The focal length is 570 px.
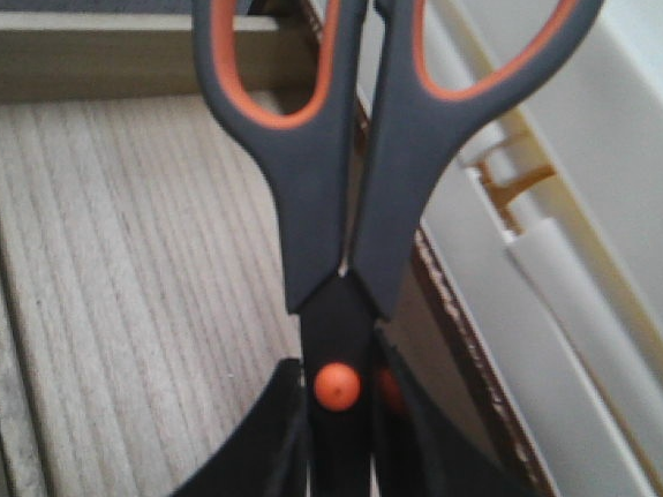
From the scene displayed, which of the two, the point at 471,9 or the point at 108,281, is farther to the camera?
the point at 108,281

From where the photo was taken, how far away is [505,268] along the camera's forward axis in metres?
0.204

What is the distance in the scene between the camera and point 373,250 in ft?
0.321

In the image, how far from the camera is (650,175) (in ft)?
0.541

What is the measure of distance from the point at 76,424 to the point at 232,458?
0.564 ft

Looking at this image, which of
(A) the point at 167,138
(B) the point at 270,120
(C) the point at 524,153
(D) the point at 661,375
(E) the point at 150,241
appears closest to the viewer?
(B) the point at 270,120

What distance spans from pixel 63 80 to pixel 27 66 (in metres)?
0.018

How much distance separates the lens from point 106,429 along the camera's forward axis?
0.743ft

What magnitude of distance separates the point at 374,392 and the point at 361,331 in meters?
0.012

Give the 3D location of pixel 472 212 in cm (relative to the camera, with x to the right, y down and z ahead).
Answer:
(5.2, -1.3, 21.2)

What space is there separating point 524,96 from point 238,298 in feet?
0.673

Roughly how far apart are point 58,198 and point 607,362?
0.762 ft

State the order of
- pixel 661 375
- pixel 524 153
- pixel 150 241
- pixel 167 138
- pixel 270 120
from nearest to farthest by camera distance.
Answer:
pixel 270 120, pixel 661 375, pixel 524 153, pixel 150 241, pixel 167 138

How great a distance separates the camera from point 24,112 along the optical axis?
27.3cm

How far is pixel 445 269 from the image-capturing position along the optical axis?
225 mm

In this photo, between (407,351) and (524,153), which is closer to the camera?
(524,153)

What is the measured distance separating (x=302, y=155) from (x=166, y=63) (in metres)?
0.233

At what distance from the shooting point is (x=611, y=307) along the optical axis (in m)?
0.175

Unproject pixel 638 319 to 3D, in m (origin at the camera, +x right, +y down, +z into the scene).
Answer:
(0.090, 0.021, 0.168)

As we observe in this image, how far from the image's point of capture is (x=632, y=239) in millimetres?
170

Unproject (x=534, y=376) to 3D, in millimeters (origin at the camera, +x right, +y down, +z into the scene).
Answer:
(71, 45, 201)

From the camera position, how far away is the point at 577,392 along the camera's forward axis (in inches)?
7.42

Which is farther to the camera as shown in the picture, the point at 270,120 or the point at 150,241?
the point at 150,241
